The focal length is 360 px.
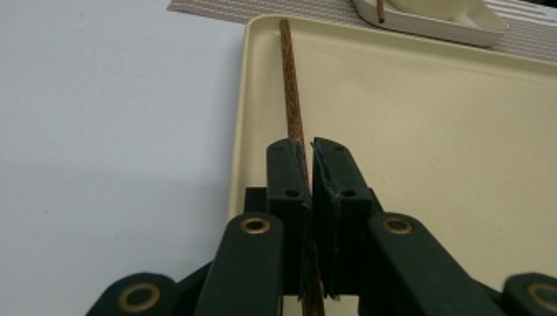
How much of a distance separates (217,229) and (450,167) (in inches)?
5.04

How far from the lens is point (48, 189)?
133mm

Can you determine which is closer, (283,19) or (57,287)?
(57,287)

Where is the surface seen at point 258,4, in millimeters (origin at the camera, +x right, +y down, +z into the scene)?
(-17, -133, 304)

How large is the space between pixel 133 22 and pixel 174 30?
0.029m

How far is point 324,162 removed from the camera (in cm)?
9.0

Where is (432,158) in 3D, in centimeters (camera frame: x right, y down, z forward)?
(8.2, 0.0, 19.4)

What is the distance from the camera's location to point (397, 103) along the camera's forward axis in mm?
227

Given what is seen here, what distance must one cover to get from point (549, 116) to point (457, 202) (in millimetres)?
143

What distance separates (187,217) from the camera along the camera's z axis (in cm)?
13.7

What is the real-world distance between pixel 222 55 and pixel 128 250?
14.7 cm

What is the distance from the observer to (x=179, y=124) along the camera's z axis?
174 millimetres

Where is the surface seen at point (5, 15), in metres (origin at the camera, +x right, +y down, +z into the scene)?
(-0.170, -0.089, 0.213)

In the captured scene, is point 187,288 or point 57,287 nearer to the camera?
point 187,288

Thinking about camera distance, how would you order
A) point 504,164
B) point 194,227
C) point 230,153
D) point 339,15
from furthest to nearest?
point 339,15 > point 504,164 > point 230,153 > point 194,227

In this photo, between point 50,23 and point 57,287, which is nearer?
point 57,287

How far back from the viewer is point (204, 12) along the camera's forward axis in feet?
0.886

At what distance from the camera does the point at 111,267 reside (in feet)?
0.386

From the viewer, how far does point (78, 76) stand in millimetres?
185

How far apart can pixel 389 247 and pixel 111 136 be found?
0.448 ft

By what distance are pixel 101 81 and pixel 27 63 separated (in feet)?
0.136

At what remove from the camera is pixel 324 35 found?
10.62 inches

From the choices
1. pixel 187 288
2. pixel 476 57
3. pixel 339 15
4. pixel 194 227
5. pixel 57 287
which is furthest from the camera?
pixel 339 15
